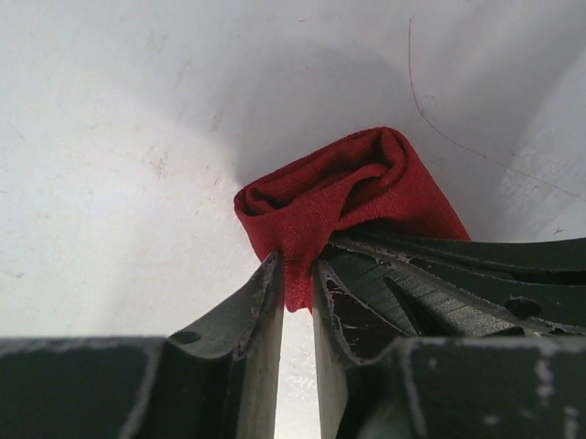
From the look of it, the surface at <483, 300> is 12 centimetres from the camera.
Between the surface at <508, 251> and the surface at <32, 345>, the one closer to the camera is the surface at <32, 345>.
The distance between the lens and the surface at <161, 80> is 14 centimetres.
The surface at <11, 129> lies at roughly 15 centimetres from the camera.
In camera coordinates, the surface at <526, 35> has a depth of 14 centimetres.
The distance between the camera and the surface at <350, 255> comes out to 15 centimetres.
